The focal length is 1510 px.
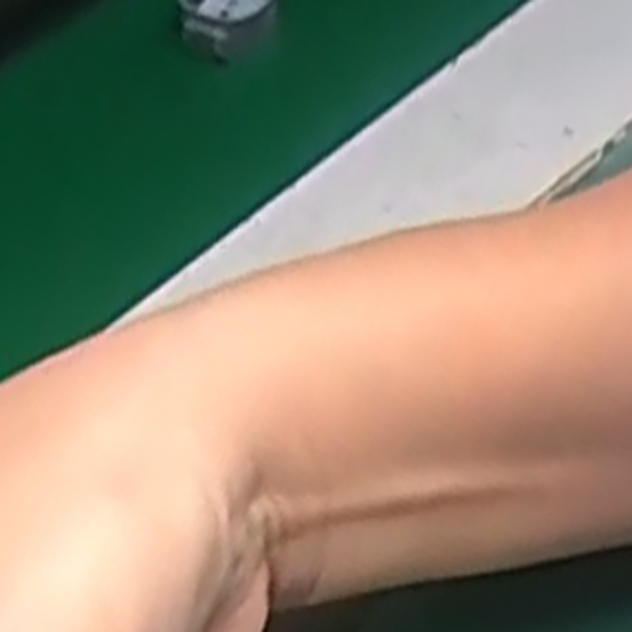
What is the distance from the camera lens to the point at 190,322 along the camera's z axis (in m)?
0.216

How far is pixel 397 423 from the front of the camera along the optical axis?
0.733 ft

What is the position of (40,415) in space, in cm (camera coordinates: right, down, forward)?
(-3.7, 1.3, 19.9)

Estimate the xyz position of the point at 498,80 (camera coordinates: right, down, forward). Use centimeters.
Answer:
(4.6, -5.9, 39.7)

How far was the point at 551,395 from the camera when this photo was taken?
0.765 feet

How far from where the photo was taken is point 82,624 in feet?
0.594

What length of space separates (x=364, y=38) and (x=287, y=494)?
1.803 feet

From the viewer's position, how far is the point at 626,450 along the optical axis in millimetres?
245

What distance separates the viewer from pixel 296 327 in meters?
0.220

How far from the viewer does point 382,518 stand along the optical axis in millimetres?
231

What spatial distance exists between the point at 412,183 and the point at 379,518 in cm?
15.3

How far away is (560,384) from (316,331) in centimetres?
4.0

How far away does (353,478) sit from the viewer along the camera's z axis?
22.3cm

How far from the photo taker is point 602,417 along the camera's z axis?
23.8 centimetres

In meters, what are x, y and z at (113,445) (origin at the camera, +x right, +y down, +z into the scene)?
(-0.026, 0.017, 0.195)

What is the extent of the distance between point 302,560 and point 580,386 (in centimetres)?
5.0
